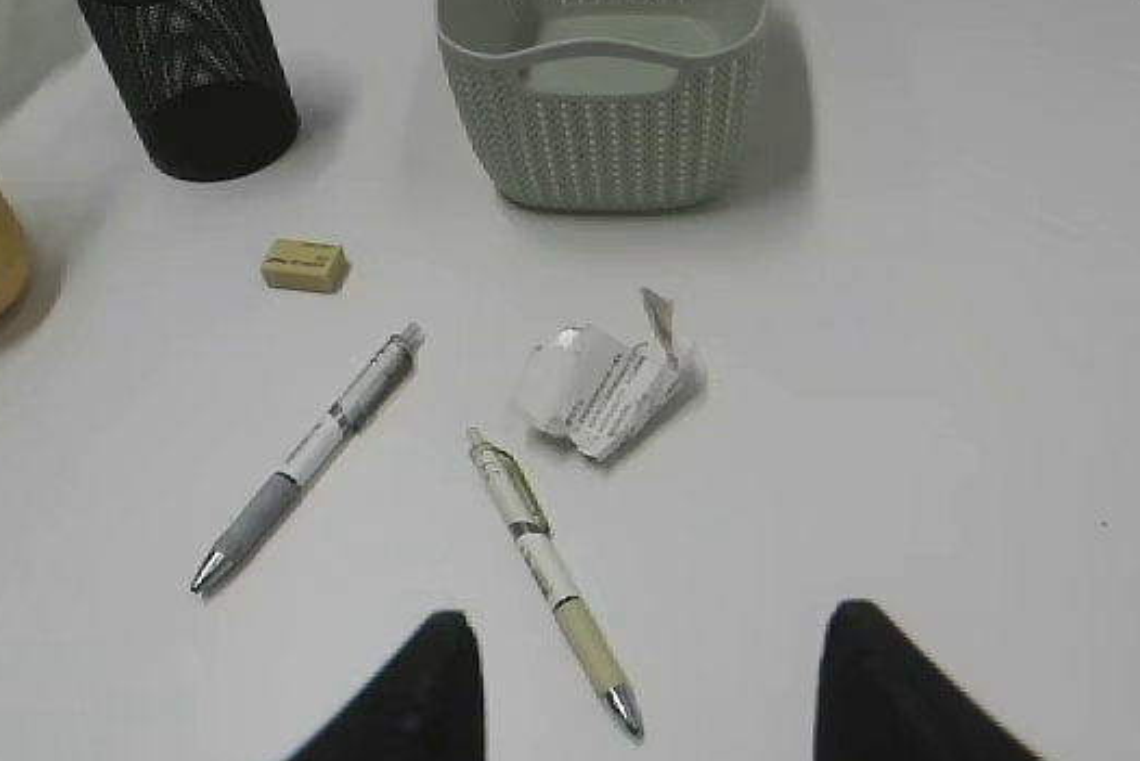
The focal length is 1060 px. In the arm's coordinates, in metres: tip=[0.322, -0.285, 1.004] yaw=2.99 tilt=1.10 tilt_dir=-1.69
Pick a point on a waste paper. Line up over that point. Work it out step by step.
Waste paper: at (610, 389)
Going straight down, the gripper lands: below the image
Gap right in the image ≈ -0.024 m
Gap up in the image ≈ 0.234 m
Image right, in the arm's axes = (cos(yaw), sin(yaw)) = (cos(2.99), sin(2.99)) = (-0.989, 0.151)
Image up, in the arm's axes = (-sin(yaw), cos(yaw)) = (-0.151, -0.989)
Move = gap right * image right + gap up * image up = -0.024 * (-0.989, 0.151) + 0.234 * (-0.151, -0.989) = (-0.012, -0.235) m
New position = tip + move = (0.322, -0.285) + (-0.012, -0.235) = (0.310, -0.520) m
Length of the move = sqrt((-0.012)^2 + (-0.235)^2) = 0.235 m
Lined up to begin with (within 0.02 m)? 0.235 >= 0.02, so no
